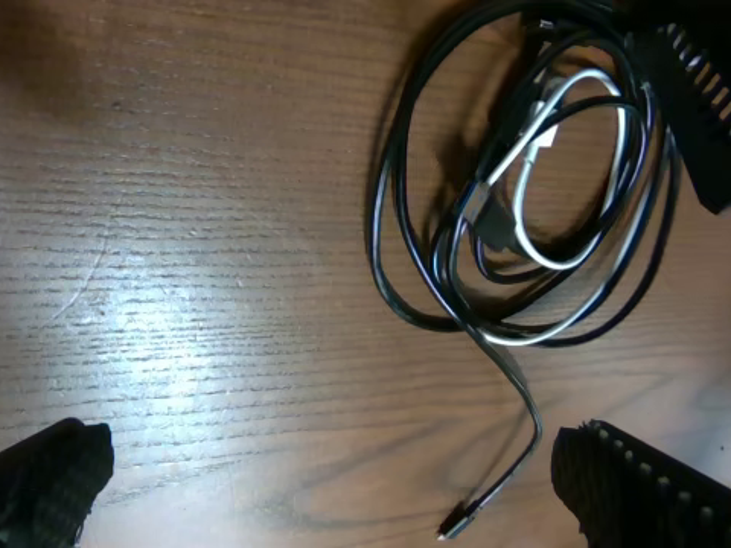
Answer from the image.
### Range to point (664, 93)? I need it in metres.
That's 0.18 m.

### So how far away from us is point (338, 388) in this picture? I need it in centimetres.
The camera is 22 cm from point (338, 388).

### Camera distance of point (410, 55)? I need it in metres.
Somewhere near 0.17 m.

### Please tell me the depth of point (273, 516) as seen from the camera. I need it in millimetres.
That's 240 mm.

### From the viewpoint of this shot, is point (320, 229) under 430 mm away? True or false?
True

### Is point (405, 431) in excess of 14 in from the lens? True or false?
False

